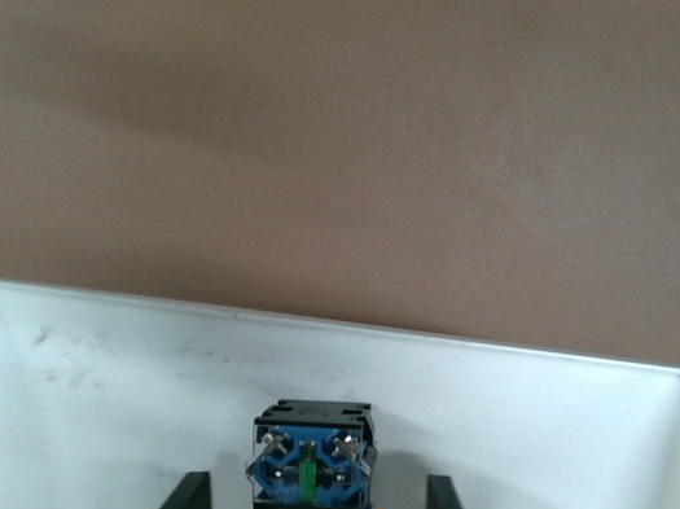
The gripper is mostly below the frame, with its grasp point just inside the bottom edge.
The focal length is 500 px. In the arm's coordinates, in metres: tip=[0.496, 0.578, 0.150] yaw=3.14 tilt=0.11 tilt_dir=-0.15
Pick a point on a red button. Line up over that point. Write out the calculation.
Red button: pixel (312, 486)
Spot straight below the gripper: (321, 495)
Error right in the picture ≈ 0.000 m
Error up in the picture ≈ 0.012 m
Picture right, in the arm's axes = (cos(yaw), sin(yaw)) = (cos(3.14), sin(3.14)) = (-1.000, 0.002)
Picture up, in the arm's axes = (-sin(yaw), cos(yaw)) = (-0.002, -1.000)
Move = error right · picture right + error up · picture up = 0.000 · (-1.000, 0.002) + 0.012 · (-0.002, -1.000) = (0.000, -0.012) m
Goal = tip + move = (0.496, 0.578) + (0.000, -0.012) = (0.496, 0.566) m
Distance to move = √(0.000² + (-0.012)²) = 0.012 m
Already lined up (within 0.02 m)? 0.012 < 0.02, so yes
